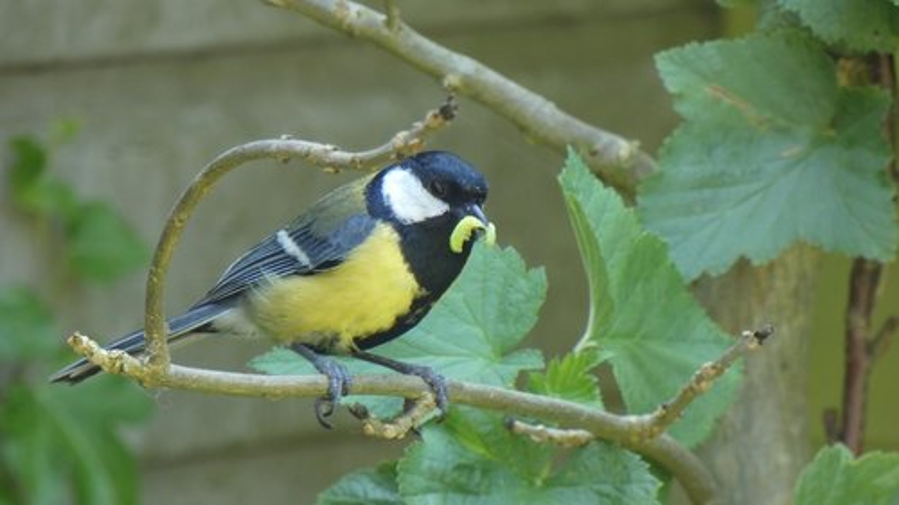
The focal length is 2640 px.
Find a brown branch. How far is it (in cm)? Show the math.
Pixel: (240, 159)
Opposite edges: (146, 292), (452, 97)
Apparent span = √((452 − 146)² + (292 − 97)²) = 363 px
Physical span ≈ 8.7 cm
Distance = focal length × physical span / apparent span = 2640 × 8.7 / 363 = 63.3 cm
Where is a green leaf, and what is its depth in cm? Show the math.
Pixel: (642, 310)
Opposite edges: (570, 151), (703, 435)
Apparent span = √((703 − 570)² + (435 − 151)²) = 314 px
Physical span ≈ 9.6 cm
Distance = focal length × physical span / apparent span = 2640 × 9.6 / 314 = 80.7 cm
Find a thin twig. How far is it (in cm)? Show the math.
Pixel: (475, 396)
Opposite edges: (71, 342), (669, 423)
Apparent span = √((669 − 71)² + (423 − 342)²) = 603 px
Physical span ≈ 16.9 cm
Distance = focal length × physical span / apparent span = 2640 × 16.9 / 603 = 74.0 cm
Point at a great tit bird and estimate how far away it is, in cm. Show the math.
Pixel: (344, 274)
Opposite edges: (56, 381), (484, 198)
Apparent span = √((484 − 56)² + (381 − 198)²) = 465 px
Physical span ≈ 14.2 cm
Distance = focal length × physical span / apparent span = 2640 × 14.2 / 465 = 80.6 cm
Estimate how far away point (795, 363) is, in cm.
86.6
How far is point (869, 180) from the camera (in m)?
0.815
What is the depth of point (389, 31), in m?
0.833
